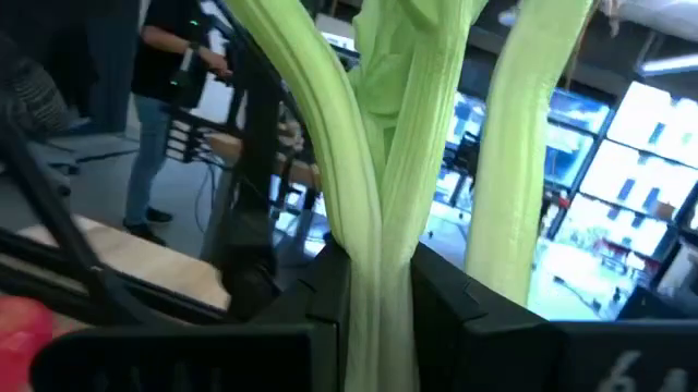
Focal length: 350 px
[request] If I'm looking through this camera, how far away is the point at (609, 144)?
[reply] Depth: 141.7 inches.
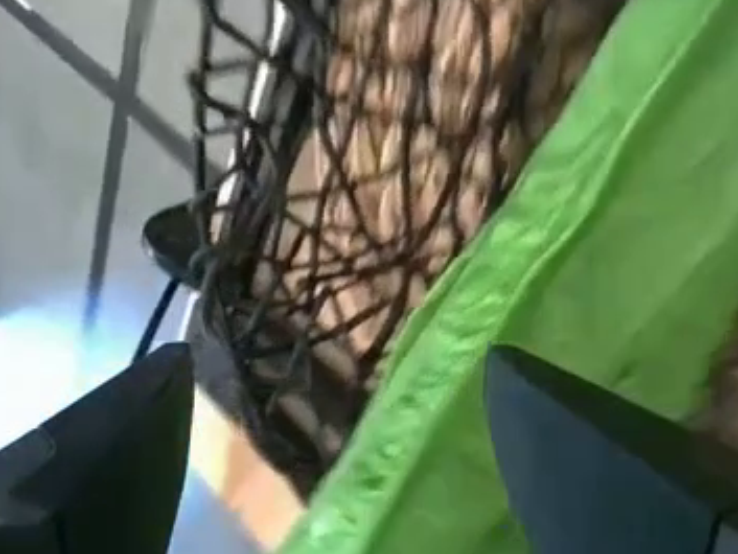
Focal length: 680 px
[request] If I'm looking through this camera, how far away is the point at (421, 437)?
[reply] Depth: 7.1 inches.
